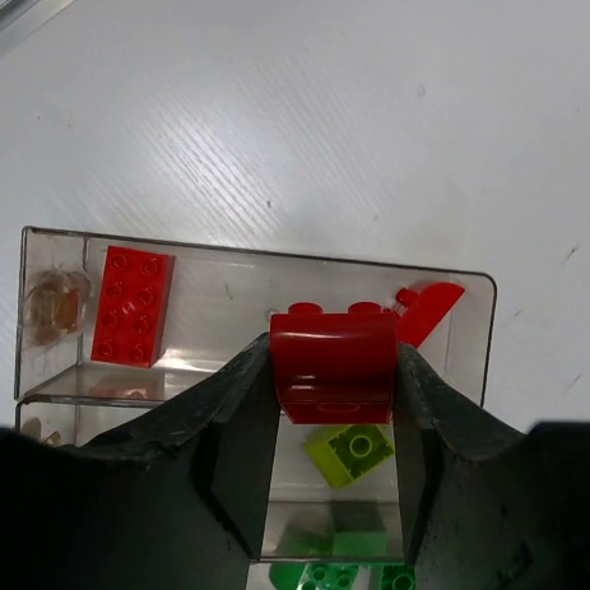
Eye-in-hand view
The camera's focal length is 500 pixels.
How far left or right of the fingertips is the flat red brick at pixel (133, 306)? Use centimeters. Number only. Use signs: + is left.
11.6
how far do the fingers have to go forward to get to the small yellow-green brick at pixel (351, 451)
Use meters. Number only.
0.034
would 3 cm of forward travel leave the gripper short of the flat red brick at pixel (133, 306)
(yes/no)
Yes
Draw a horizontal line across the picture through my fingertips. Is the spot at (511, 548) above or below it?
Below
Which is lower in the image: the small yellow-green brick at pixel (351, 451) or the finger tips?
The small yellow-green brick at pixel (351, 451)
